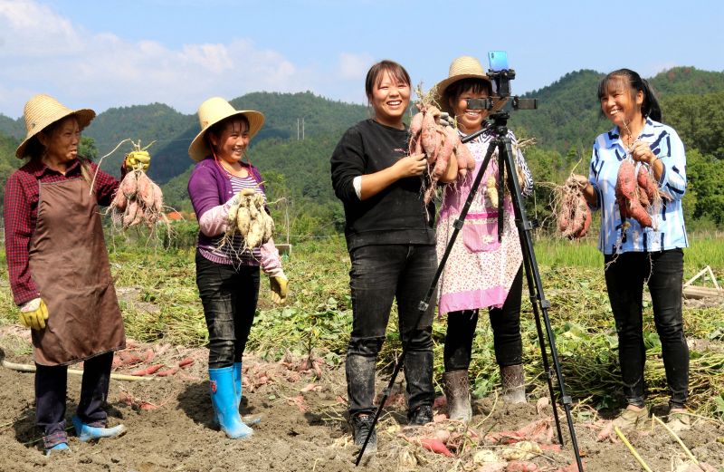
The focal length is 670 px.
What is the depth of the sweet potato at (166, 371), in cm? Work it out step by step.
Edges: (156, 375), (179, 368)
True size: about 17.8 cm
Apparent size = sqrt((179 - 156)^2 + (375 - 368)^2) = 24 px
Distance = focal length * true size / apparent size = 670 * 17.8 / 24 = 496.9 cm
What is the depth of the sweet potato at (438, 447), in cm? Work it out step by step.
Edges: (419, 443), (451, 452)
True size: about 14.8 cm
Apparent size = sqrt((451 - 419)^2 + (452 - 443)^2) = 33 px
Distance = focal length * true size / apparent size = 670 * 14.8 / 33 = 300.5 cm
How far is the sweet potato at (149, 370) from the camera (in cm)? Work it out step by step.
Edges: (132, 375), (164, 364)
True size: about 24.5 cm
Apparent size = sqrt((164 - 132)^2 + (375 - 364)^2) = 34 px
Distance = focal length * true size / apparent size = 670 * 24.5 / 34 = 482.8 cm
